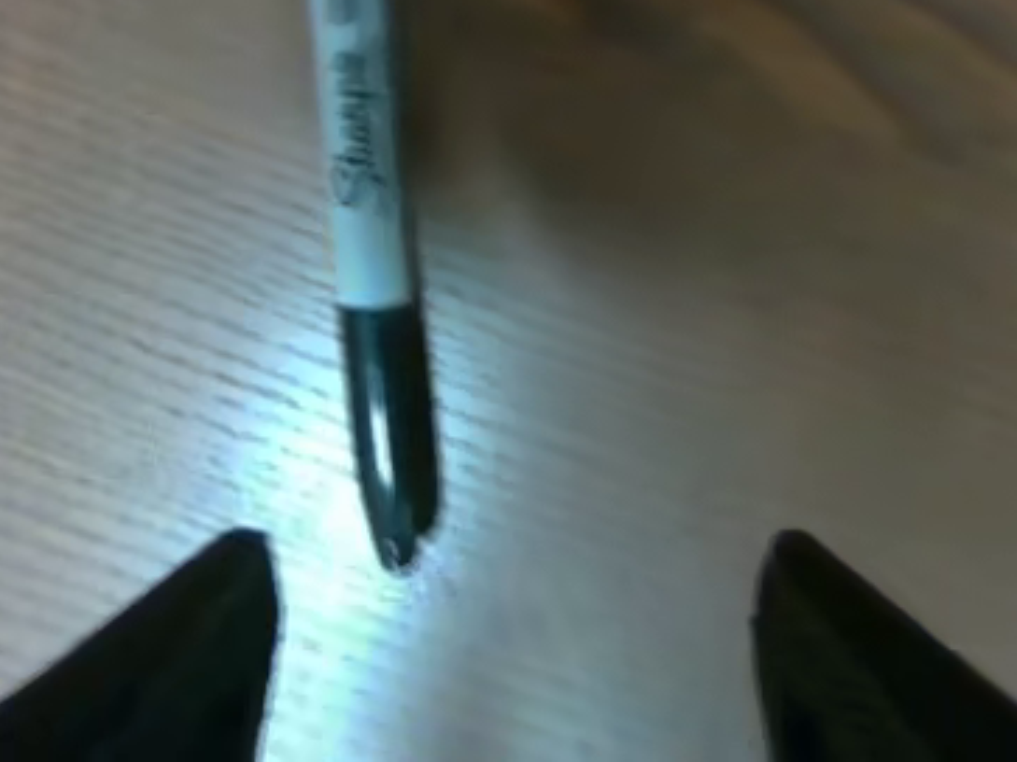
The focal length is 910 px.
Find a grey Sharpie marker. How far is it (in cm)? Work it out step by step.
Position in the image: (354, 149)
Edge pixels: (330, 165), (399, 158)
Apparent span = sqrt((399 - 330)^2 + (165 - 158)^2) = 69 px
Actual span ≈ 1.1 cm
Distance from the camera = focal length * actual span / apparent span = 910 * 1.1 / 69 = 14.5 cm
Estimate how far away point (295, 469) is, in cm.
16.9
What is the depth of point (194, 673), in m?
0.073
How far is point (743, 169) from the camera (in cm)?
15.7
